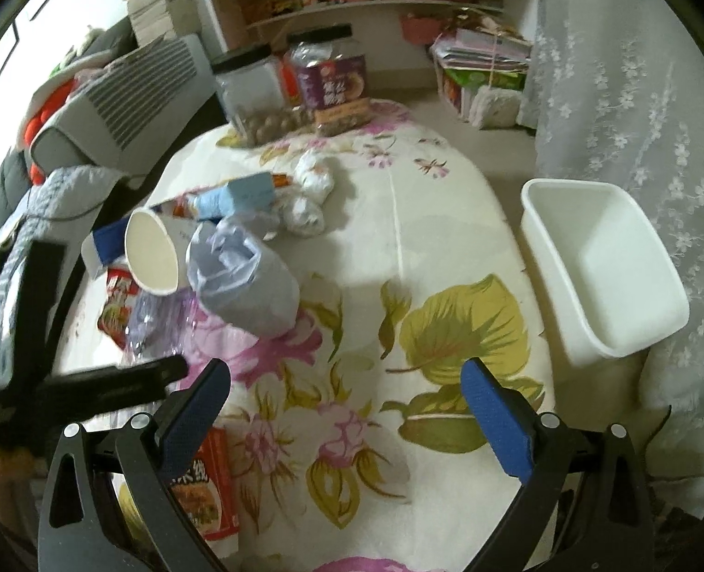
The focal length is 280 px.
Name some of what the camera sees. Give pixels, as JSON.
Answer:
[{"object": "white bin", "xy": [600, 268]}]

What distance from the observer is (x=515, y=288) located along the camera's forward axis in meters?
0.21

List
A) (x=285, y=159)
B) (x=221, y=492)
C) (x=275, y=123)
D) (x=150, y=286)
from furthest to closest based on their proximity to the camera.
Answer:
(x=275, y=123) > (x=285, y=159) > (x=150, y=286) > (x=221, y=492)

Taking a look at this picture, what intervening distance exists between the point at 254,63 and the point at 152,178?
1.693 ft

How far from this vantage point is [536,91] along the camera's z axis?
1.960 ft

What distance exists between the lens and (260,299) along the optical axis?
17.0 centimetres

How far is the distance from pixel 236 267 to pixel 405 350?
130mm

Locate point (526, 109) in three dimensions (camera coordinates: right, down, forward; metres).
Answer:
(0.586, -0.586, 0.675)

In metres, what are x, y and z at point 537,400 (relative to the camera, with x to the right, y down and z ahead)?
(0.136, 0.084, 0.163)

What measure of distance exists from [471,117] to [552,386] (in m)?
0.95

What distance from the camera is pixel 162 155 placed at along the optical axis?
0.62 m

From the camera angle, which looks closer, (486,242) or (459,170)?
(486,242)

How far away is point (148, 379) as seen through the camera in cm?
12.7

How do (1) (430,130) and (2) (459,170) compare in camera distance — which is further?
(1) (430,130)

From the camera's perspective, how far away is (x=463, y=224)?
0.26 meters

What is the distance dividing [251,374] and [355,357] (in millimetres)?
84

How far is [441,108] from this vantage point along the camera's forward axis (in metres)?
0.91

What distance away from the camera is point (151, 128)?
0.55m
